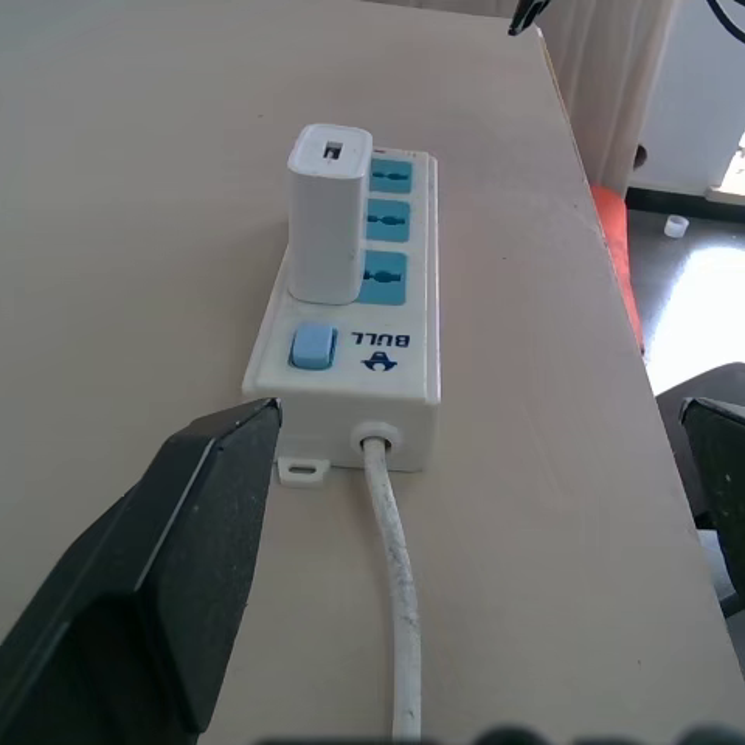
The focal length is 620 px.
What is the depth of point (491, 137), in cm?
40.6
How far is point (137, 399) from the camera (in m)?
0.211
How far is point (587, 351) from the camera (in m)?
0.256
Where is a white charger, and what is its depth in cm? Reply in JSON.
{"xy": [326, 211], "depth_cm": 18.1}
